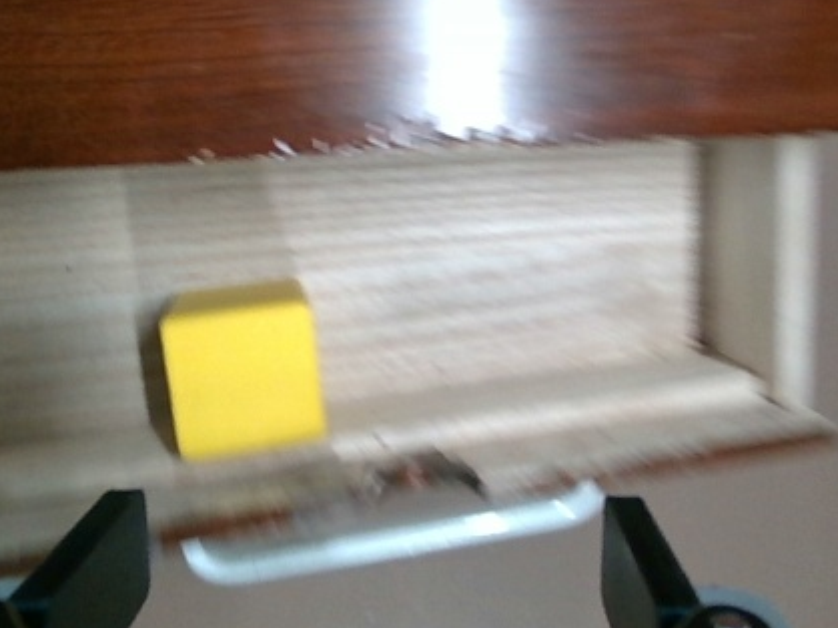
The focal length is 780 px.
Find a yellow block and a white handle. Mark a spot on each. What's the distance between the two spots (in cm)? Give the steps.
Yellow block: pixel (239, 348), depth ≈ 25.9 cm
White handle: pixel (221, 560), depth ≈ 27.8 cm
Difference across the image ≈ 8.1 cm
Depth difference = 27.8 - 25.9 = 1.9 cm
Distance = √(difference across the image² + depth difference²) = √(8.1² + 1.9²) = 8.3 cm
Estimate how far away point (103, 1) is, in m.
0.203
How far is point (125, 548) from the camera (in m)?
0.139
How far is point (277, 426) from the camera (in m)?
0.264
